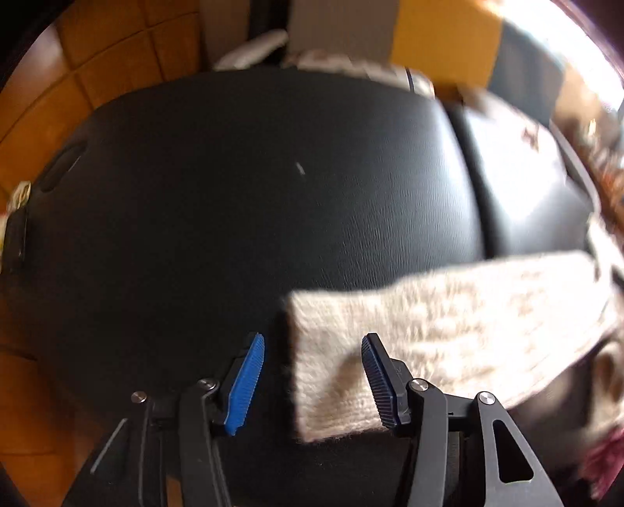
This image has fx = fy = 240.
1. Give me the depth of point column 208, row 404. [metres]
Approximately 0.065 metres
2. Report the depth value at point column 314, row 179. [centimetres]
Approximately 19.8 centimetres
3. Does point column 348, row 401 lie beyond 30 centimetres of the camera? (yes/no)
No
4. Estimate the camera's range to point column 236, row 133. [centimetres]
Approximately 21.5 centimetres
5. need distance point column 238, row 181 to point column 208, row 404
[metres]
Approximately 0.176 metres
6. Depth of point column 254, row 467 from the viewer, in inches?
Approximately 4.3 inches
